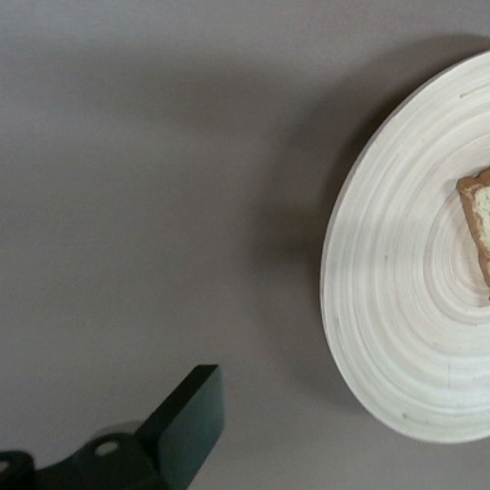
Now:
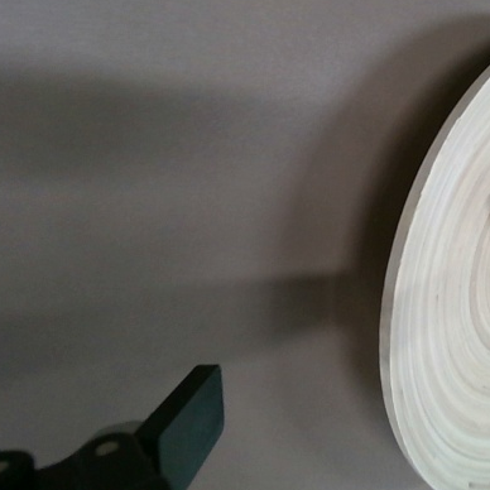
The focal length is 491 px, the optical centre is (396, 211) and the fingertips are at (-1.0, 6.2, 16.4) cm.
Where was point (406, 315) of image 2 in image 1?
[347, 261]
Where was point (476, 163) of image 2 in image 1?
[428, 154]
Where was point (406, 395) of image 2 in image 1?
[342, 324]
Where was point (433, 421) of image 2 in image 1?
[373, 355]
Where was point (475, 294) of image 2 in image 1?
[430, 264]
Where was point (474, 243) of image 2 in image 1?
[429, 221]
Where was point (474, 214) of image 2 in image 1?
[428, 196]
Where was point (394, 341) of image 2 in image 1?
[331, 278]
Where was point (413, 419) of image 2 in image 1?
[349, 346]
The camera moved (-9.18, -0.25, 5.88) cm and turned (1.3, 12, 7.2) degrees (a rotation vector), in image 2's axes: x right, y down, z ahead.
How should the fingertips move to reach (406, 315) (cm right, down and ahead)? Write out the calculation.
In image 1: (347, 261)
Lens distortion: small
Without the rotation = (347, 261) rotated by (-1.3, -12, -7.2) degrees = (247, 287)
Shift in x = 247 - 406 = -159 px
Pixels from centre = 247 - 396 = -149 px
Depth = (focal length · move right - pixels from centre · move ahead) / shift = (491 · (-9.18) - (-149) · 5.88) / (-159) = (-4507.38 - (-876.12)) / (-159) = -3631.26 / (-159) = 22.8 cm
Right of the camera = (x - centre x) · depth / focal length = (406 - 396) · 22.8 / 491 = 0.5 cm
Down from the camera = (y - centre y) · depth / focal length = (315 - 211) · 22.8 / 491 = 4.8 cm
Offset = (right, down, depth) - fingertips = (0.5, 4.8, 22.8) - (-1.0, 6.2, 16.4) = (1.5, -1.4, 6.4) cm
Would closing now pinch that exact spot? no
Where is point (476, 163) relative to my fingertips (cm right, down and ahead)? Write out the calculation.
In image 1: (428, 154)
Lens distortion: small
Without the rotation = (428, 154) rotated by (-1.3, -12, -7.2) degrees = (318, 168)
Shift in x = 318 - 476 = -158 px
Pixels from centre = 318 - 396 = -78 px
Depth = (focal length · move right - pixels from centre · move ahead) / shift = (491 · (-9.18) - (-78) · 5.88) / (-158) = (-4507.38 - (-458.64)) / (-158) = -4048.74 / (-158) = 25.6 cm
Right of the camera = (x - centre x) · depth / focal length = (476 - 396) · 25.6 / 491 = 4.2 cm
Down from the camera = (y - centre y) · depth / focal length = (163 - 211) · 25.6 / 491 = -2.5 cm
Offset = (right, down, depth) - fingertips = (4.2, -2.5, 25.6) - (-1.0, 6.2, 16.4) = (5.2, -8.7, 9.2) cm
Would closing now pinch that exact spot? no
